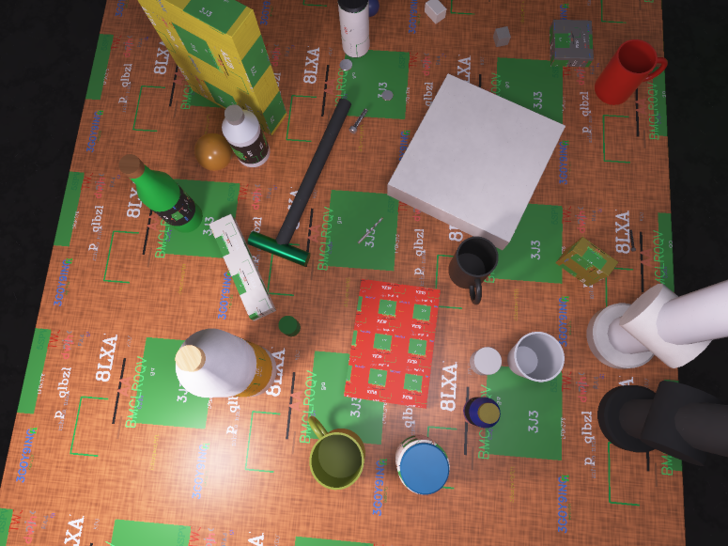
depth at the book seen at (x=393, y=343) ... 90.2 cm
the cylinder seen at (x=289, y=326) depth ... 89.0 cm
viewer distance to the hammer seen at (x=302, y=195) ... 95.8 cm
viewer distance to pixel (x=469, y=155) ... 93.7 cm
